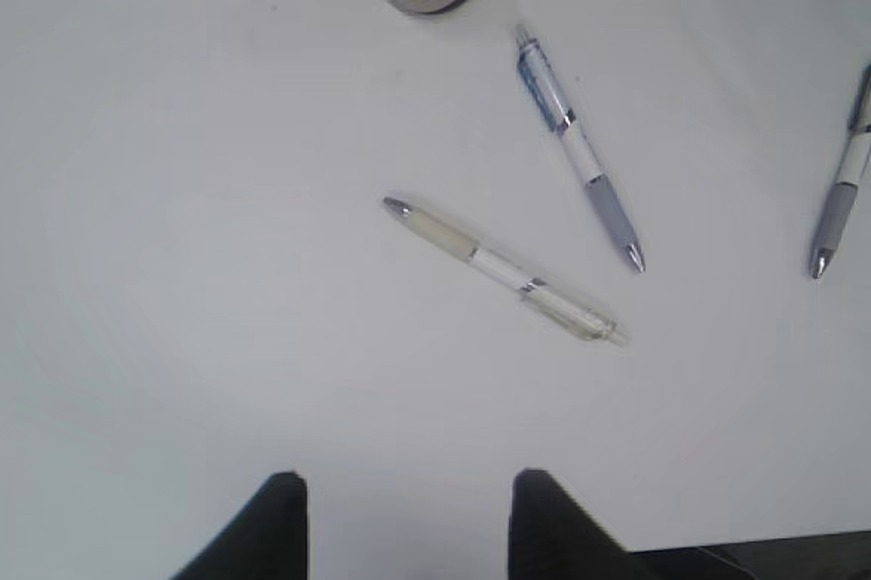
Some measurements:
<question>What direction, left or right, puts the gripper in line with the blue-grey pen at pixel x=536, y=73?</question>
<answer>Right</answer>
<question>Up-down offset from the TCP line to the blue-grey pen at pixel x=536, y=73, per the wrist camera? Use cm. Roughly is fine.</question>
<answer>Up by 6 centimetres</answer>
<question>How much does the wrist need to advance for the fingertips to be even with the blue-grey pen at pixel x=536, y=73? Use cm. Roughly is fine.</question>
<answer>31 centimetres</answer>
